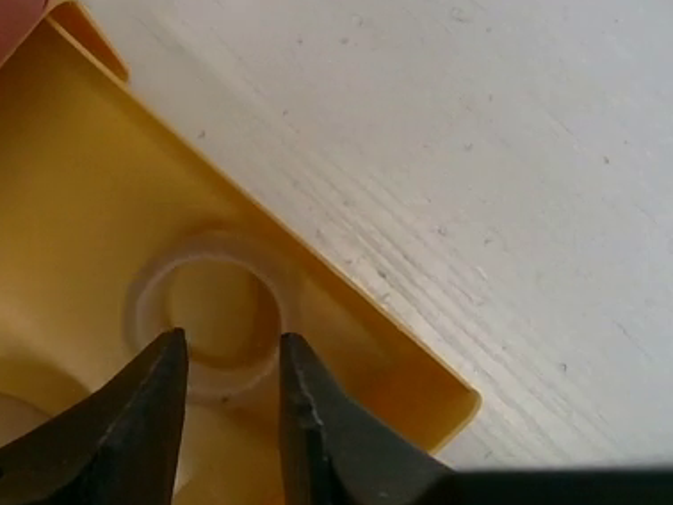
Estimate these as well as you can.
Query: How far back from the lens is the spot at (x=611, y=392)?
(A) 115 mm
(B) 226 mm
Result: B
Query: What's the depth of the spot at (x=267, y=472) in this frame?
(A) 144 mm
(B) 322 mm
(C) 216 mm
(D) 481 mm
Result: C
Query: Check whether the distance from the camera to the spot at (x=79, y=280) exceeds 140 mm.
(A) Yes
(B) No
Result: A
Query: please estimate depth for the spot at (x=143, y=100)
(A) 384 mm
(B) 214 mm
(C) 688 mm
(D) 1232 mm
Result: B
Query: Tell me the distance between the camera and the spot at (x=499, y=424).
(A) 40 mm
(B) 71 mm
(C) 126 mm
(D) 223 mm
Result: D
